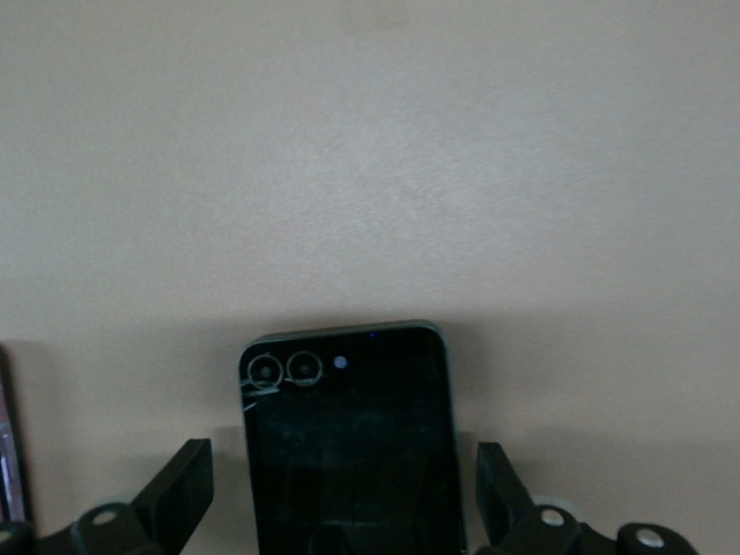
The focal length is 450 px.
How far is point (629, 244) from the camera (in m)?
0.16
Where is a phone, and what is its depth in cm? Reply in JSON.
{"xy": [348, 407], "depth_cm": 14.7}
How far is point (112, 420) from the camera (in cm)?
16.4
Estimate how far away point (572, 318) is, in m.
0.16
